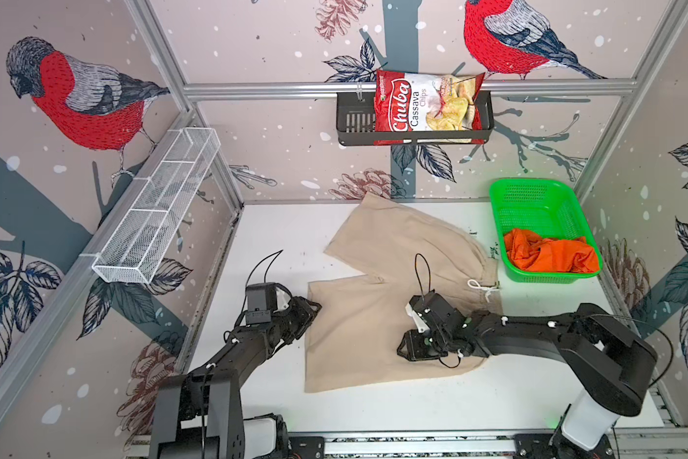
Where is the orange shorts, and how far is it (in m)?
(526, 250), 0.969 m
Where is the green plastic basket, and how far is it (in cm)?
(547, 208), 119.4 cm
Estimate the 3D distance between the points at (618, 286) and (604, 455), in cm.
49.9
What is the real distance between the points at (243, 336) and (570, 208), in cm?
99.0
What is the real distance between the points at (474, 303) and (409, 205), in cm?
44.1
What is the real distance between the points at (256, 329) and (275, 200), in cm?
68.9
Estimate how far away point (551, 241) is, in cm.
95.9
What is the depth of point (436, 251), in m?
1.072
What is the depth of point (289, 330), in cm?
78.2
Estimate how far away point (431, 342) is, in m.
0.765
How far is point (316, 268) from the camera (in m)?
1.051
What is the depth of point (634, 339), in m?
0.492
